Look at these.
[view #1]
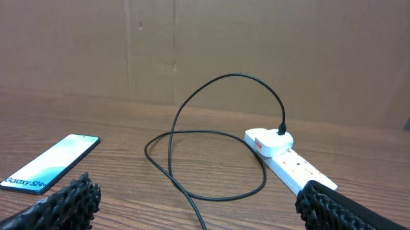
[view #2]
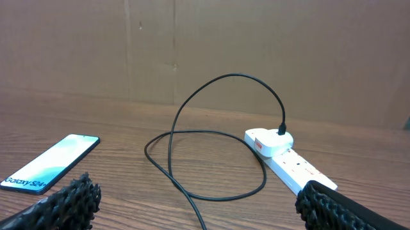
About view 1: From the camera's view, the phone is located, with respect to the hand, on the left.
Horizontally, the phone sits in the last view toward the left.
